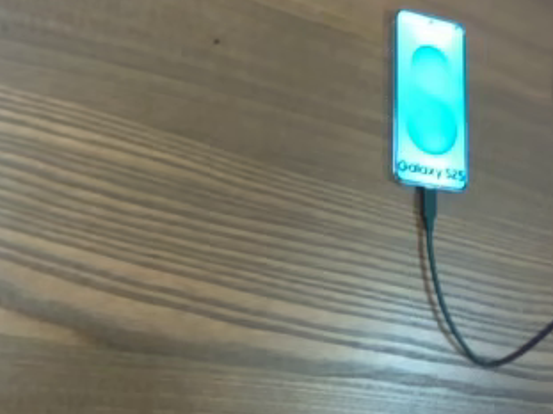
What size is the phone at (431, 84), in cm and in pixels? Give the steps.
Physical size: about 14.4 cm
Opposite edges: (431, 16), (431, 187)
Size in pixels = 187 - 16 = 171 px
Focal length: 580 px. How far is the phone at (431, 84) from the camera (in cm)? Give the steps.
Depth = focal length * physical size / size in pixels = 580 * 14.4 / 171 = 48.8 cm
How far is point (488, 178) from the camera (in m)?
0.482
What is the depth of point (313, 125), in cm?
43.2
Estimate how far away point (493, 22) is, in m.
0.508
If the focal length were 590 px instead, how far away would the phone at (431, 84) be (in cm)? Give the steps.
Depth = focal length * physical size / size in pixels = 590 * 14.4 / 171 = 49.7 cm
